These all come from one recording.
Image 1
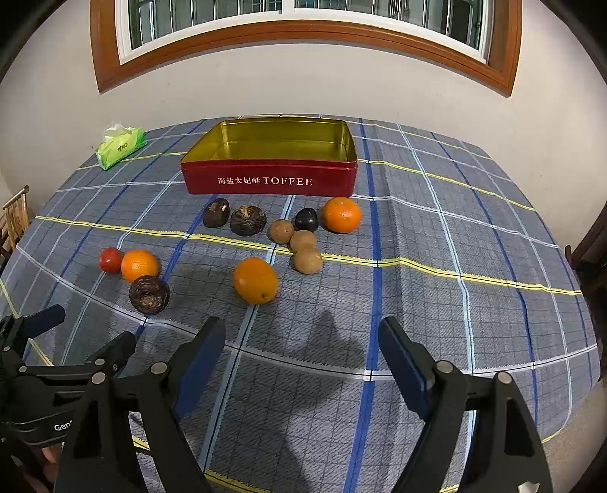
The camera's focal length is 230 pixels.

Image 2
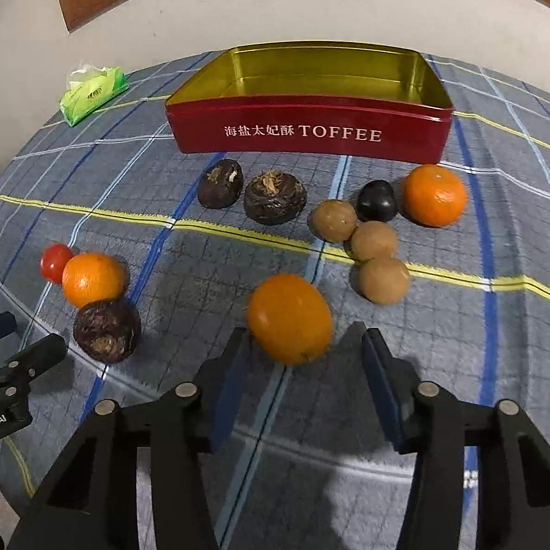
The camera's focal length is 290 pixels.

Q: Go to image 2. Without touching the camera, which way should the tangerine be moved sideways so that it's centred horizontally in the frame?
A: Left.
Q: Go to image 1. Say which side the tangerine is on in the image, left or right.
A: Left.
